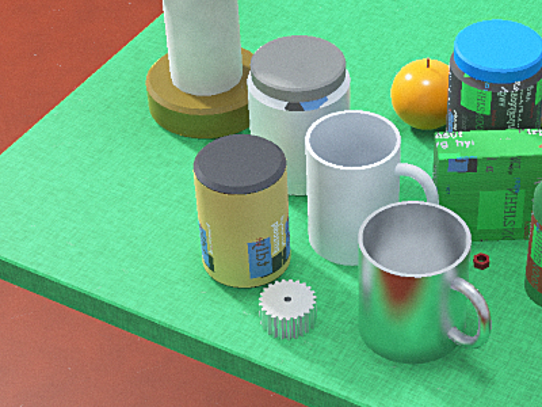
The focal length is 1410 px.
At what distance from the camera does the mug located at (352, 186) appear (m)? I'd estimate 1.131 metres.
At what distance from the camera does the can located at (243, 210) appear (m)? I'd estimate 1.111 metres.
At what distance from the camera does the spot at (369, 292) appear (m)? I'd estimate 1.075 metres.
